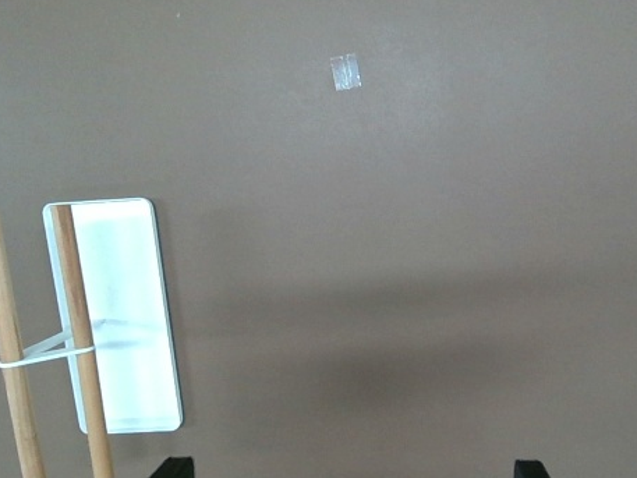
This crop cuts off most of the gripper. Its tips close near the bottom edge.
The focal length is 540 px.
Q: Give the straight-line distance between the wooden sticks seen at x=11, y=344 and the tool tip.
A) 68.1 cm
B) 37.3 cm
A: B)
